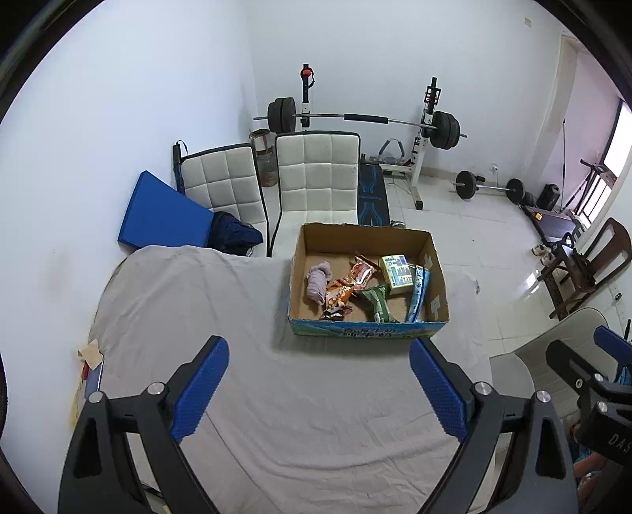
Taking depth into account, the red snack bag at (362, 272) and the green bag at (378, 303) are 9.9cm apart.
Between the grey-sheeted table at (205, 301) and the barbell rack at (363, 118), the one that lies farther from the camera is the barbell rack.
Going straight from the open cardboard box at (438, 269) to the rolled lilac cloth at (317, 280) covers 27.6cm.
